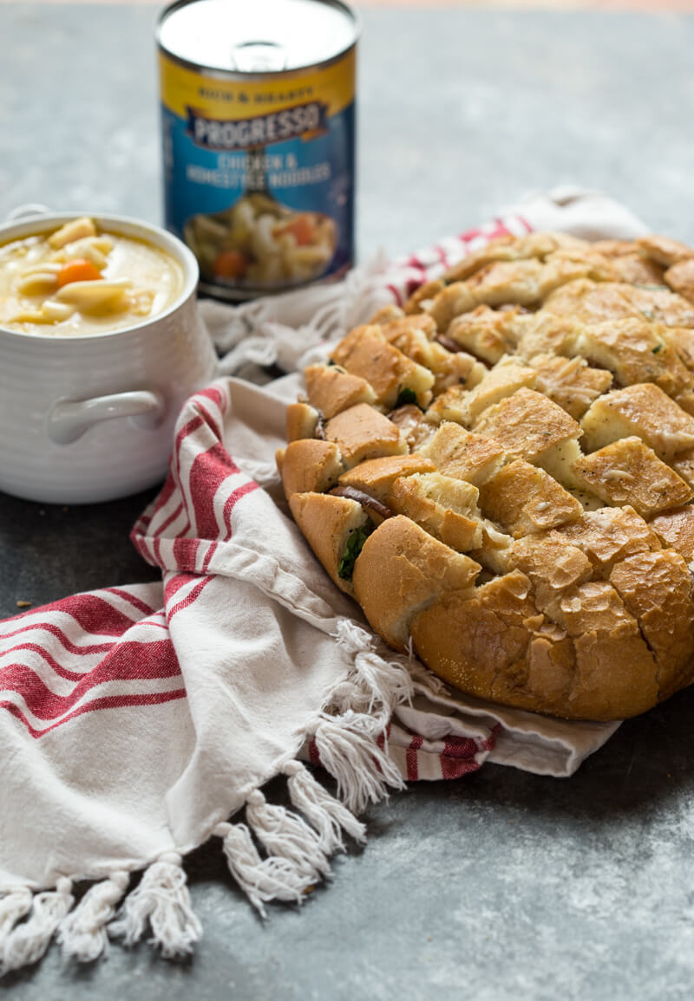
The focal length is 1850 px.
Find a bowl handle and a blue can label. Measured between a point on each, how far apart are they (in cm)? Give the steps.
Bowl handle: pixel (101, 411), depth ≈ 73.0 cm
Blue can label: pixel (261, 173), depth ≈ 84.3 cm
Gap in the image plane ≈ 12.8 cm
Depth gap = 84.3 − 73.0 = 11.3 cm
Straight-line distance = √(gap in the image plane² + depth gap²) = √(12.8² + 11.3²) = 17.1 cm
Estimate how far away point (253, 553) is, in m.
0.705
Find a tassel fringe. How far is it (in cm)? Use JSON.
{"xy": [160, 910], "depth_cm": 62.1}
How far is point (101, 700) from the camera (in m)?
0.675
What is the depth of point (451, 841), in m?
0.650
